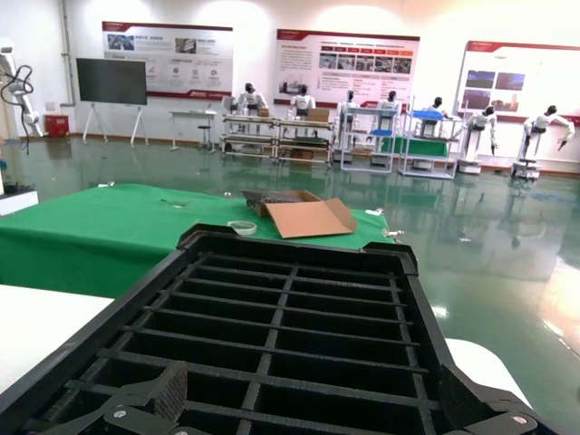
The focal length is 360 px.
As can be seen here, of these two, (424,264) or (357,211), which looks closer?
(357,211)

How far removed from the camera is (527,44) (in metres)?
5.948

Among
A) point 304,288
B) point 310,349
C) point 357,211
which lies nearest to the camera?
point 310,349

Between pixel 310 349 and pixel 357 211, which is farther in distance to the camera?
pixel 357 211

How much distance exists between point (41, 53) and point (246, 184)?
4.783 meters

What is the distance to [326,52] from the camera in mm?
6490

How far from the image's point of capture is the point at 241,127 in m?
6.893

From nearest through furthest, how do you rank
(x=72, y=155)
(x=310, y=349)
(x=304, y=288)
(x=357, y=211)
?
(x=310, y=349)
(x=304, y=288)
(x=357, y=211)
(x=72, y=155)

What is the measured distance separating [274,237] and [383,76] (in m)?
6.233

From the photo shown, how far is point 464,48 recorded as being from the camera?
20.034ft

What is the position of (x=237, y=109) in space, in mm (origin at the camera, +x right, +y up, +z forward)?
(-1043, 2136, 6851)

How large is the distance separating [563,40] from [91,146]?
8.536 metres

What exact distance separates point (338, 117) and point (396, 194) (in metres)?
1.991

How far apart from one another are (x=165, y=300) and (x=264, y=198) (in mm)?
903

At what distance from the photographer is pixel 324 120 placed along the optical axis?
21.079 feet

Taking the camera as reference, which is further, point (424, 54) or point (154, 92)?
point (154, 92)

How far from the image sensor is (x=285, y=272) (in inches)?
20.33

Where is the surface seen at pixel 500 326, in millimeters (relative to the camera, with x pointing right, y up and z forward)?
(1352, -692, 2277)

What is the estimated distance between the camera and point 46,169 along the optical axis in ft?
15.615

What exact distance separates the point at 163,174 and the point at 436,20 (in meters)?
5.242

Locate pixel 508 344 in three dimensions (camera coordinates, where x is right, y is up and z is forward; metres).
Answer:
(1.296, -0.748, 2.100)

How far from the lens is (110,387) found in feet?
0.956

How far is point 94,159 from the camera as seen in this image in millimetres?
5658
